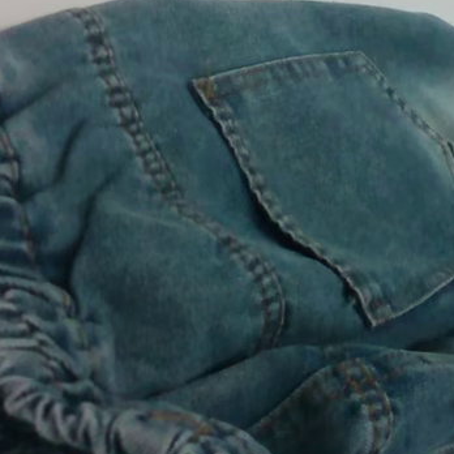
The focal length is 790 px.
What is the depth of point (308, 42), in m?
0.35
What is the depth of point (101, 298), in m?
0.22
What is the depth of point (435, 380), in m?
0.24
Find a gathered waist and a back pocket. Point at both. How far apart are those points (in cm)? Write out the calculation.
Gathered waist: pixel (1, 334), depth: about 19.9 cm
Back pocket: pixel (342, 178), depth: about 32.2 cm
Offset across the image: about 10.1 cm
Depth offset = 32.2 - 19.9 = 12.3 cm
Total distance = sqrt(offset across the image^2 + depth offset^2) = sqrt(10.1^2 + 12.3^2) = 15.9 cm
